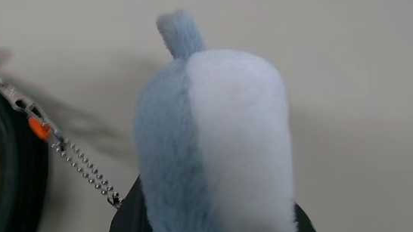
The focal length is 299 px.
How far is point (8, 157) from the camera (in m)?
0.138
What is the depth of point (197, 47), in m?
0.076
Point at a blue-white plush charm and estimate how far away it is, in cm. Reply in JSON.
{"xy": [213, 168], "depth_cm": 5.8}
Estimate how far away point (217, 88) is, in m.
0.063
